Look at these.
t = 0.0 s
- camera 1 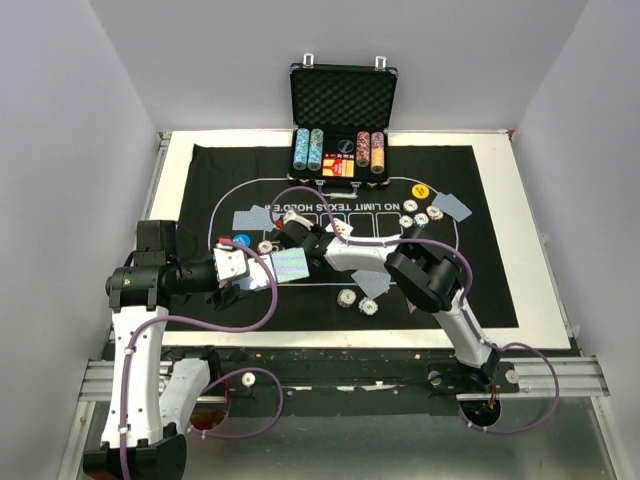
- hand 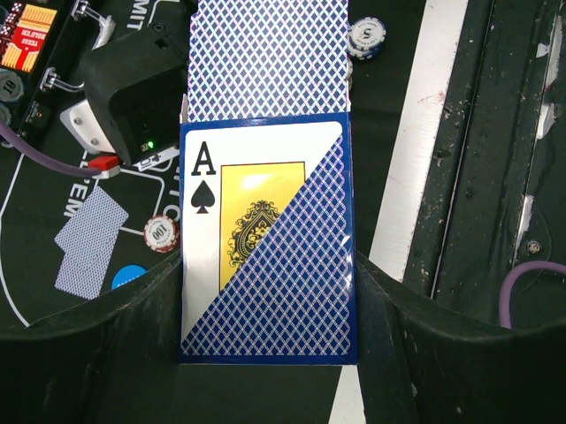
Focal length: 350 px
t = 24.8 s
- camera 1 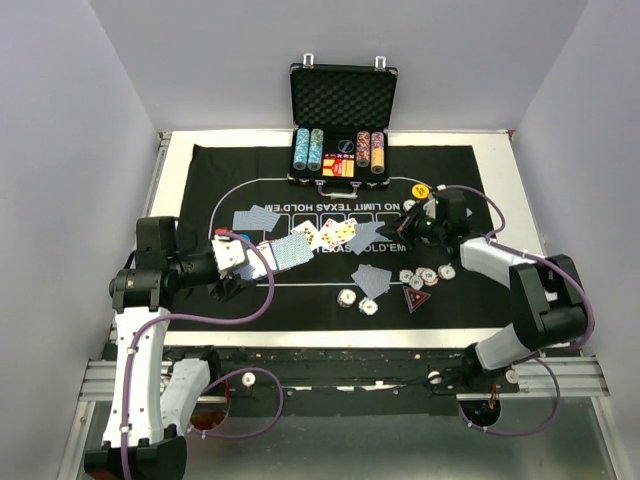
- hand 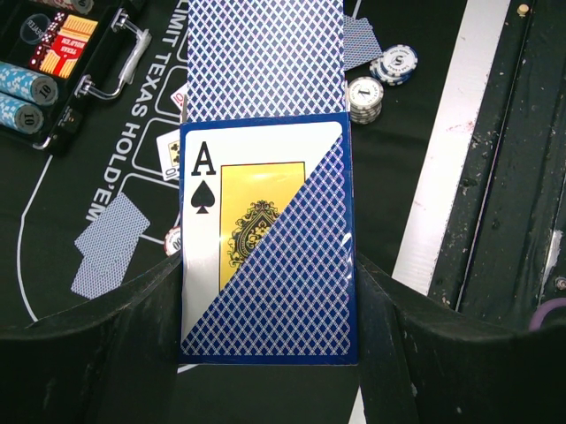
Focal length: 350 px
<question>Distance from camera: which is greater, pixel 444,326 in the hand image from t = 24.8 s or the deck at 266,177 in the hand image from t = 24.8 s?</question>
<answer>the deck at 266,177 in the hand image from t = 24.8 s</answer>
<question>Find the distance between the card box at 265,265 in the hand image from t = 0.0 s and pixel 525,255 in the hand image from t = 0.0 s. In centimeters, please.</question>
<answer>approx. 30.7 cm</answer>
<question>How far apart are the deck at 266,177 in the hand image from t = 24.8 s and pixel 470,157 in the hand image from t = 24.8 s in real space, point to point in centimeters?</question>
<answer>approx. 31.3 cm</answer>
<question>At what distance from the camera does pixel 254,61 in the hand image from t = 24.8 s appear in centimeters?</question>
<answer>approx. 13.9 cm</answer>
